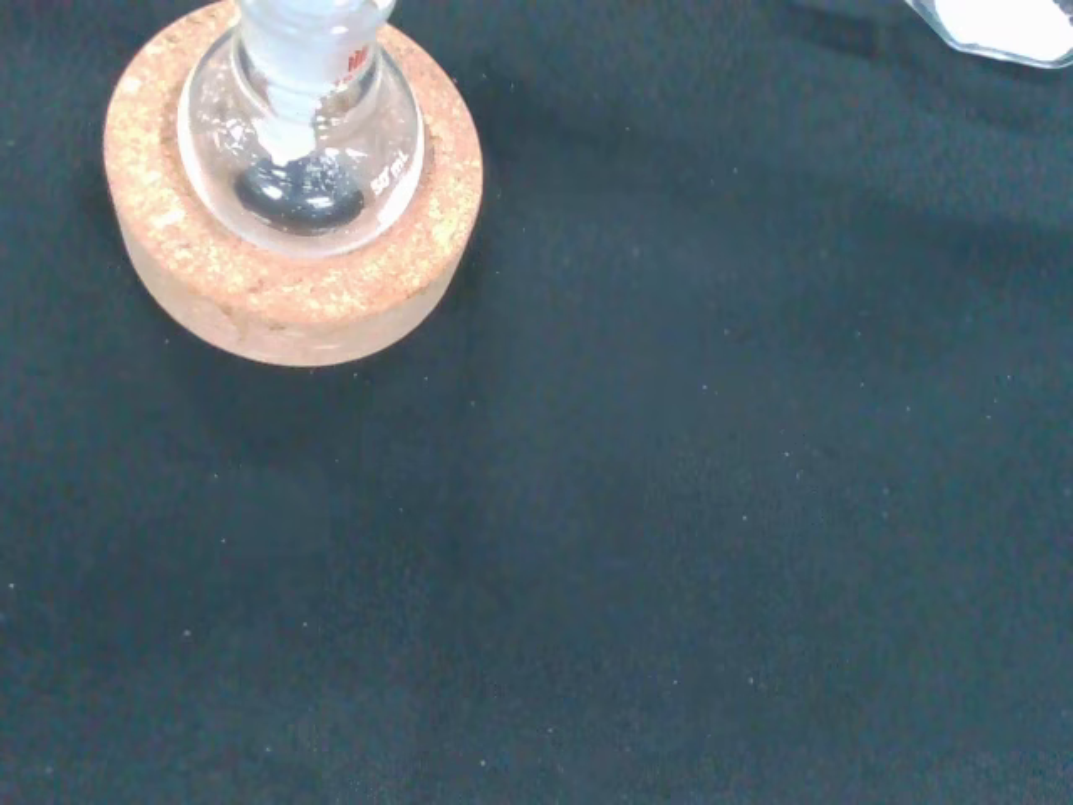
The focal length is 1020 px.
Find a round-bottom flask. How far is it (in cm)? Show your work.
Pixel: (299, 118)
Opposite edges: (178, 129), (423, 129)
Apparent size = 423 - 178 = 245 px
Actual size ~ 5.0 cm
Distance from the camera = focal length * actual size / apparent size = 1020 * 5.0 / 245 = 20.8 cm
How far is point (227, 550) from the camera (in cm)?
21.7
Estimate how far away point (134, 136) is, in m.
0.211
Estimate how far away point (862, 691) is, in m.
0.245
